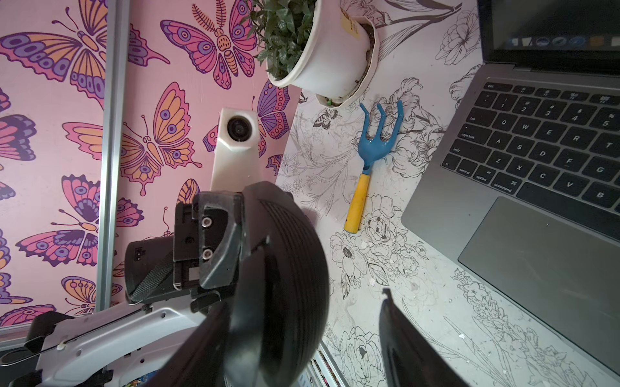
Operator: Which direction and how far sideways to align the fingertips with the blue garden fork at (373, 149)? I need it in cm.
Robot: Right: 11.7 cm
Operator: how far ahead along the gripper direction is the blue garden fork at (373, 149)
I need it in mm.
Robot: About 305 mm
